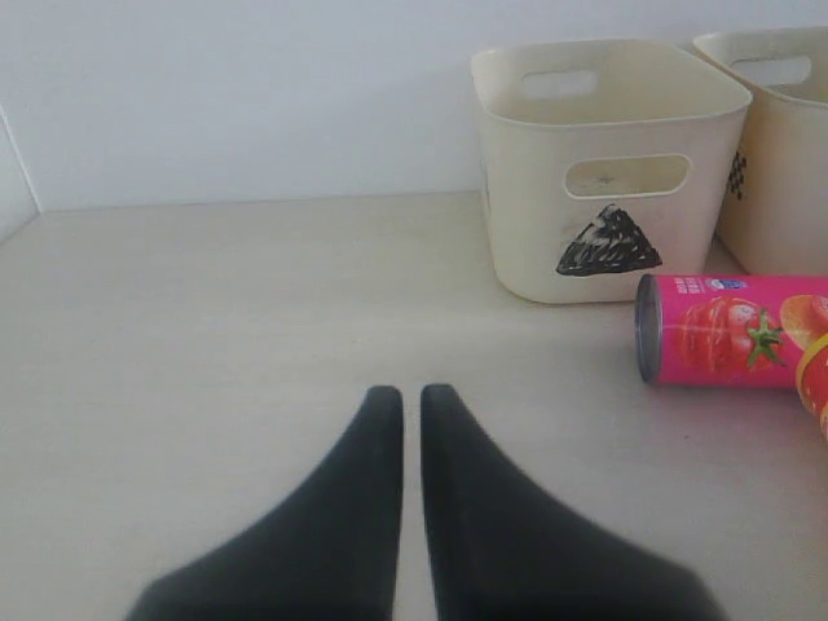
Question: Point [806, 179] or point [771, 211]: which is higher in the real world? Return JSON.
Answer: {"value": "point [806, 179]"}

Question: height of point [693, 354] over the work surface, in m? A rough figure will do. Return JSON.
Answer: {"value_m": 0.04}

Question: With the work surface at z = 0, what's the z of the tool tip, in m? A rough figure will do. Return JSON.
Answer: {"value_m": 0.18}

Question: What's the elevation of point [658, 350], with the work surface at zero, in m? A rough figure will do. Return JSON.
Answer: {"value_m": 0.04}

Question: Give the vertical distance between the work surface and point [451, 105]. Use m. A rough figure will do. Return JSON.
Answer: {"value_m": 0.10}

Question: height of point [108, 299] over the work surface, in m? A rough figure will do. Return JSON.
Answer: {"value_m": 0.00}

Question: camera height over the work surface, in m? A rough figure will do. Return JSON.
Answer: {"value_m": 0.27}

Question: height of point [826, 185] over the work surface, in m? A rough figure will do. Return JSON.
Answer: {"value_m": 0.09}

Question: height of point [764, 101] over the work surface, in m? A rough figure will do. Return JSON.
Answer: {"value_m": 0.14}

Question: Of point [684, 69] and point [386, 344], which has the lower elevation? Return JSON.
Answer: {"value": "point [386, 344]"}

